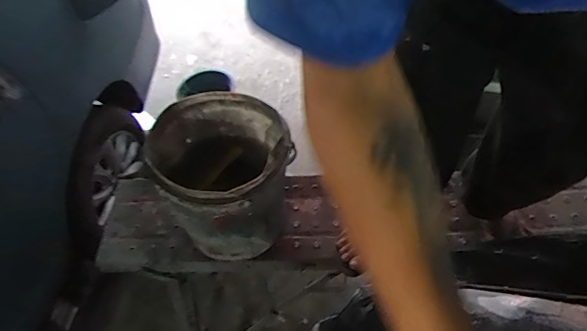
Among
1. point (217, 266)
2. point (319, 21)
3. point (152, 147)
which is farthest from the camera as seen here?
point (217, 266)

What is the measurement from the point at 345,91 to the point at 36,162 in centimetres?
145.5

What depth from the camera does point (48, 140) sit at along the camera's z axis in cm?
147.1

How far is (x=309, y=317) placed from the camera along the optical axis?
1873 mm

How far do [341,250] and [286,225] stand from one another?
144mm

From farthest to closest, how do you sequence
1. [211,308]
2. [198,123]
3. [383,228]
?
[211,308]
[198,123]
[383,228]

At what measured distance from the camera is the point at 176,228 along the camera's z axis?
1.146m

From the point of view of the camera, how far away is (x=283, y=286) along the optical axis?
77.35 inches

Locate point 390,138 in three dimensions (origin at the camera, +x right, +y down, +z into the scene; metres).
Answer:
(0.064, -0.018, 0.297)

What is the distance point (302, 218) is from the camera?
1125mm

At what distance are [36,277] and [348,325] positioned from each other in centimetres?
140.3

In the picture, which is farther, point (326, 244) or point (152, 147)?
point (326, 244)

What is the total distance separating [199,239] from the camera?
97.0 cm

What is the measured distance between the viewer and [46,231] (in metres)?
1.573

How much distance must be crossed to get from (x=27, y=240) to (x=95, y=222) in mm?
281

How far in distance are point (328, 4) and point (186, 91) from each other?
7.602 ft

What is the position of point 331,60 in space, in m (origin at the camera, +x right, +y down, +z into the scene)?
(0.023, -0.064, 0.274)

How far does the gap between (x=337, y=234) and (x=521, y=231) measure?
42.4 centimetres

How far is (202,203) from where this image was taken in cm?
83.6

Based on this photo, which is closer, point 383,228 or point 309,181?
point 383,228

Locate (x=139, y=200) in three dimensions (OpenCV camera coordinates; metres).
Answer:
(-0.399, 0.091, 1.172)

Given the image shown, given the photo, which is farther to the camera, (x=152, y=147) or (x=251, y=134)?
(x=251, y=134)

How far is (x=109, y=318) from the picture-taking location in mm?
1793
